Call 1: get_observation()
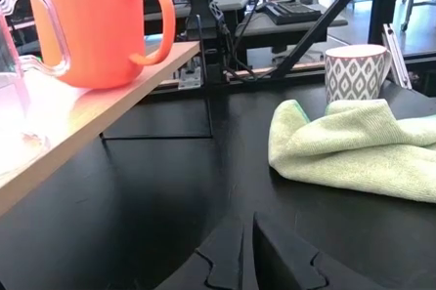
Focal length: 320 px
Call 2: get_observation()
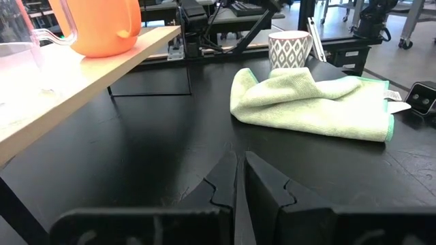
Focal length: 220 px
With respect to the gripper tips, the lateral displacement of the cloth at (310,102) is 14 centimetres to the right.
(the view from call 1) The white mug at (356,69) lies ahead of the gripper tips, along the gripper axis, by 37 centimetres.
